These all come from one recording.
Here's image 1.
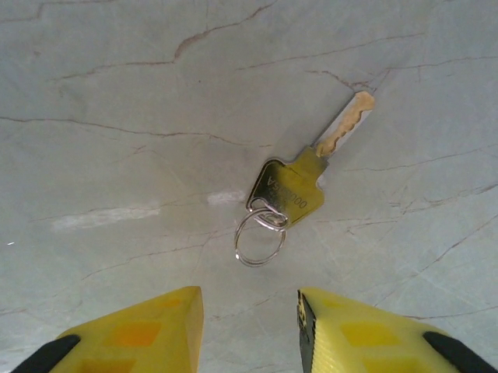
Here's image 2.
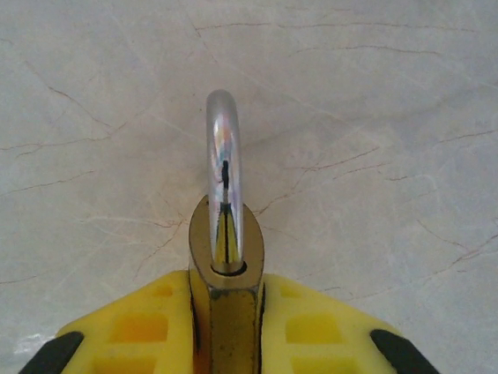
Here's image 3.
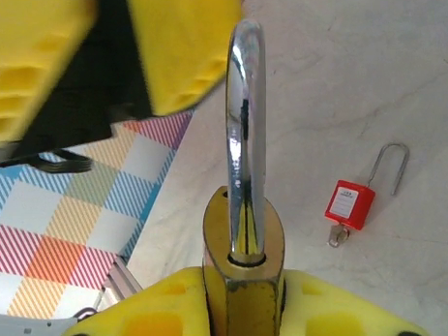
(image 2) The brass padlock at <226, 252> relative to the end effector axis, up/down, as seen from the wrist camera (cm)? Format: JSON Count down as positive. {"down_cm": -2.5}
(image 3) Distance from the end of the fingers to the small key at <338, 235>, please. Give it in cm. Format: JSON {"value_cm": 34.5}
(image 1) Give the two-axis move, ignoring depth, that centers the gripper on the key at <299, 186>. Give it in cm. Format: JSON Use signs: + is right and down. {"right_cm": 1.6, "down_cm": -2.8}
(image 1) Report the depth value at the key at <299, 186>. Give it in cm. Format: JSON {"value_cm": 10.1}
